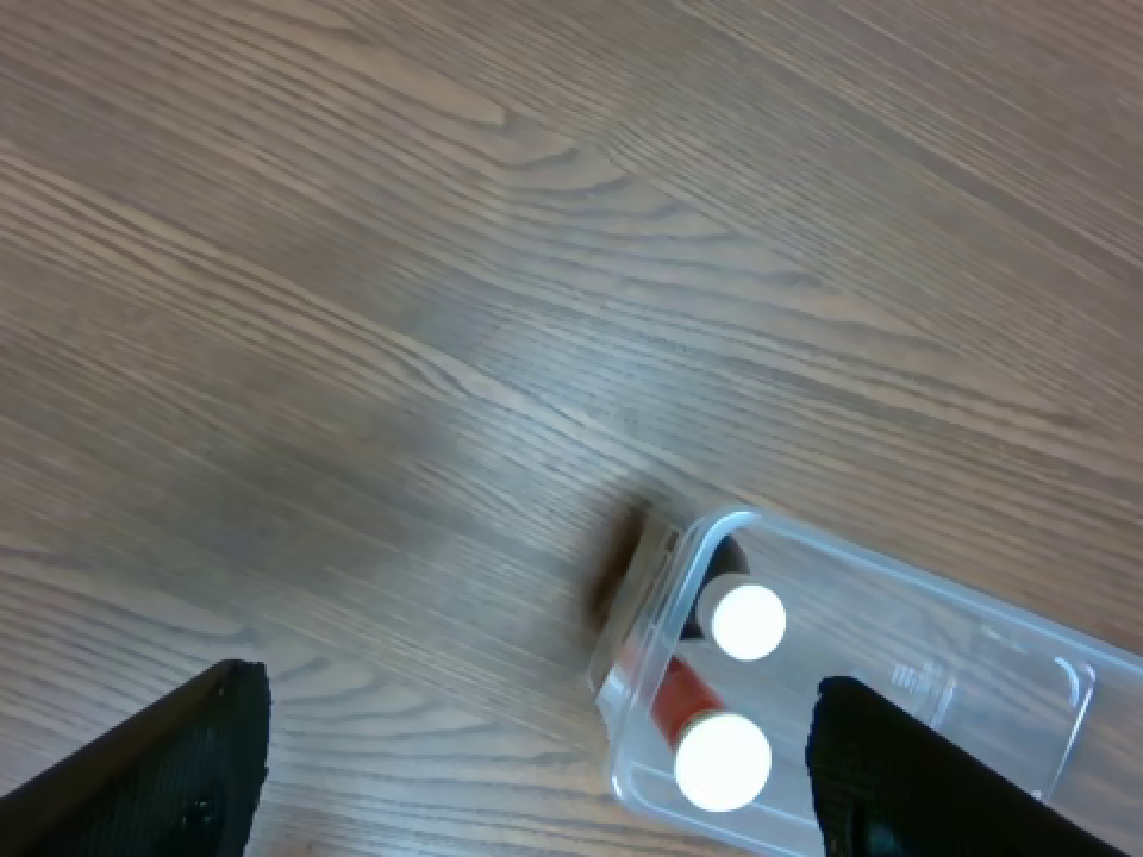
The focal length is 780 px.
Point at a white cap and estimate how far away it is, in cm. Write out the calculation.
Location: (720, 748)
Edges: (722, 712), (722, 810)
Apparent span = 810 - 712 = 98 px
Real span ~ 3.5 cm
Depth = focal length * real span / apparent span = 780 * 3.5 / 98 = 27.9 cm
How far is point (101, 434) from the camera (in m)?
0.36
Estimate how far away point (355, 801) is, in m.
0.39
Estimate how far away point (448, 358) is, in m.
0.38
